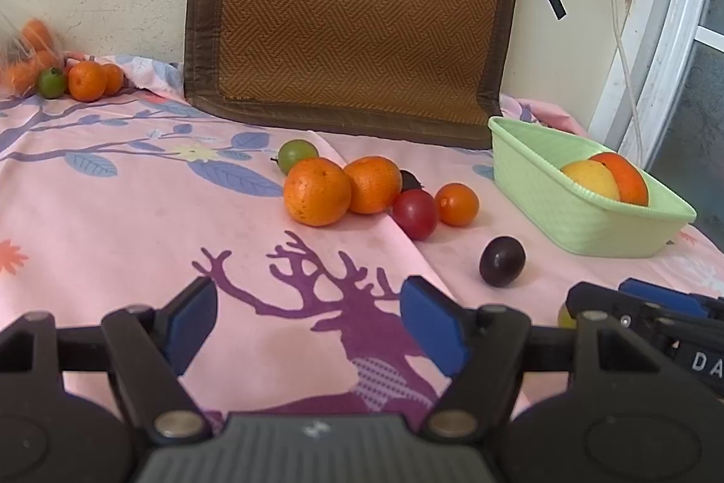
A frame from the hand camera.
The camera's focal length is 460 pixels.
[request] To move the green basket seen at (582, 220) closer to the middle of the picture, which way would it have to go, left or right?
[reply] left
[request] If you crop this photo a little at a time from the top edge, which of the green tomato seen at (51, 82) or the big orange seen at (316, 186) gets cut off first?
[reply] the green tomato
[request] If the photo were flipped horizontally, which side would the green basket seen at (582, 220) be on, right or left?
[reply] left
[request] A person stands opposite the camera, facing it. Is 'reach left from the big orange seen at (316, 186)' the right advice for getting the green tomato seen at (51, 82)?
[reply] no
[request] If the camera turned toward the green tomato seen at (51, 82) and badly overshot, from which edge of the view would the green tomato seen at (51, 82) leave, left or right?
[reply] right
